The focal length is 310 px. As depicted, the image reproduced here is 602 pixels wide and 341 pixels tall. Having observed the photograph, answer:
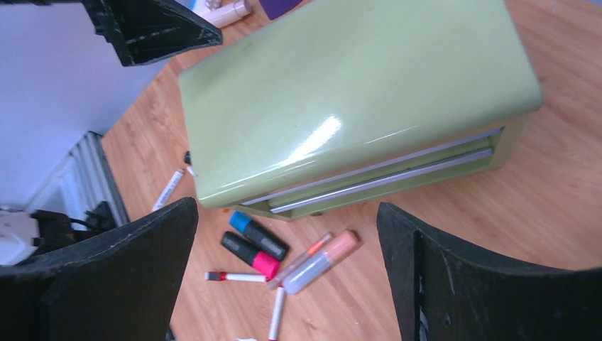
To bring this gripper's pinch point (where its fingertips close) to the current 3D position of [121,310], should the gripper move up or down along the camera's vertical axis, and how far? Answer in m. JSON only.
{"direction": "down", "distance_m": 0.023}

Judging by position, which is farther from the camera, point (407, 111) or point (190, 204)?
point (407, 111)

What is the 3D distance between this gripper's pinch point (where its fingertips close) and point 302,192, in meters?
0.196

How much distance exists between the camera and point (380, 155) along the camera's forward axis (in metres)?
0.227

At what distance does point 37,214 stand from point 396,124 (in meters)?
0.553

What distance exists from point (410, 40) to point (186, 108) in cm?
21.0

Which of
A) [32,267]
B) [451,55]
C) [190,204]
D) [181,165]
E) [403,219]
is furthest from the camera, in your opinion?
[181,165]

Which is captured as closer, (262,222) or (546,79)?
(546,79)

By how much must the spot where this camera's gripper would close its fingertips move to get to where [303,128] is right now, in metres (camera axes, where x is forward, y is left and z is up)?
(0.097, -0.010, 0.051)

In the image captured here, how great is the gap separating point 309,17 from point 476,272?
245 mm

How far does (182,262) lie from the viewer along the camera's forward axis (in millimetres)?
132

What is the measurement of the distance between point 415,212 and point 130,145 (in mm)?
582

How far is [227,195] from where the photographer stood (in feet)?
0.886

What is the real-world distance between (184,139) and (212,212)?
6.58 inches

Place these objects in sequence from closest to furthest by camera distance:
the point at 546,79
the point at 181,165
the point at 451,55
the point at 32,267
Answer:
the point at 32,267, the point at 451,55, the point at 546,79, the point at 181,165

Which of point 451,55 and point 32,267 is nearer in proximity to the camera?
point 32,267

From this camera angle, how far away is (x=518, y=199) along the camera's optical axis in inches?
12.84

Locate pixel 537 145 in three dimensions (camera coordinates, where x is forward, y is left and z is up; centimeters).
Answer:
(33.1, -26.3, 2.5)

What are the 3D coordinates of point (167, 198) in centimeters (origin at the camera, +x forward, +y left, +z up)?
(55.4, 23.7, -5.4)

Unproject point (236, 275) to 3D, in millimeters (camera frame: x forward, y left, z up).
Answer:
(446, 90, -156)

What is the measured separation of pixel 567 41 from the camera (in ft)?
1.125

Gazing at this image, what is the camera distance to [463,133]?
0.210 meters

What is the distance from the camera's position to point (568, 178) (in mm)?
312

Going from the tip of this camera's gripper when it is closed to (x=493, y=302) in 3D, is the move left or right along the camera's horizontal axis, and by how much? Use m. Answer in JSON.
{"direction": "right", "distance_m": 0.044}

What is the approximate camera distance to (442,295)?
0.258ft

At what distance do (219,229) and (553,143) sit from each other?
0.451 meters

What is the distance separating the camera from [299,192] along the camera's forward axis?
34.5 centimetres
